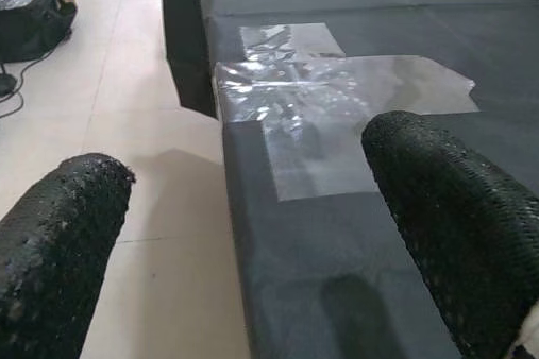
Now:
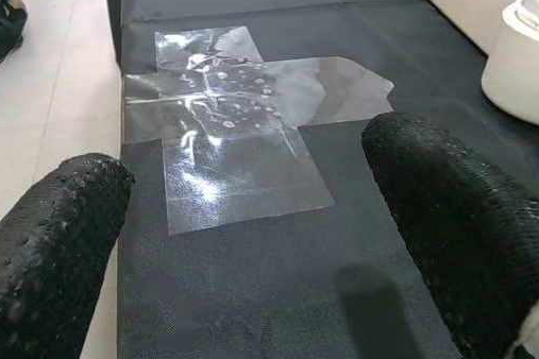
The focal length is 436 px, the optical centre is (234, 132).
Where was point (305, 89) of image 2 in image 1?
[386, 84]
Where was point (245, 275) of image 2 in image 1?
[351, 239]
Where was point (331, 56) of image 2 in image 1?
[410, 55]
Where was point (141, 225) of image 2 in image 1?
[251, 192]
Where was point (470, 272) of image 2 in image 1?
on the gripper
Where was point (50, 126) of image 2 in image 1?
[95, 117]
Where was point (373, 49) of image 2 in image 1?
[451, 49]
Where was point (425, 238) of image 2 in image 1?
on the gripper
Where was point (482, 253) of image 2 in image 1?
on the gripper
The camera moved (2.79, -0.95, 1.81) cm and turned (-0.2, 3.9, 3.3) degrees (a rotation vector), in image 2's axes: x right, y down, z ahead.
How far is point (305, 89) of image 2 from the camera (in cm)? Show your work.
Match in image 1: (386, 84)
Lens distortion: small
Without the rotation = (386, 84) rotated by (0.2, -3.9, -3.3) degrees = (351, 76)
Disparity in x = 351 - 305 = 46 px
Pixels from centre = 351 - 234 = 117 px
Depth = (focal length * move right - pixels from centre * move ahead) / disparity = (436 * 2.79 - 117 * 1.81) / 46 = (1216.44 - 211.77) / 46 = 1004.67 / 46 = 21.8 cm
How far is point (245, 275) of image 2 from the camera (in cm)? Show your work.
Match in image 1: (351, 239)
Lens distortion: small
Without the rotation = (351, 239) rotated by (0.2, -3.9, -3.3) degrees = (325, 230)
Disparity in x = 325 - 245 = 80 px
Pixels from centre = 325 - 234 = 91 px
Depth = (focal length * move right - pixels from centre * move ahead) / disparity = (436 * 2.79 - 91 * 1.81) / 80 = (1216.44 - 164.71) / 80 = 1051.73 / 80 = 13.1 cm
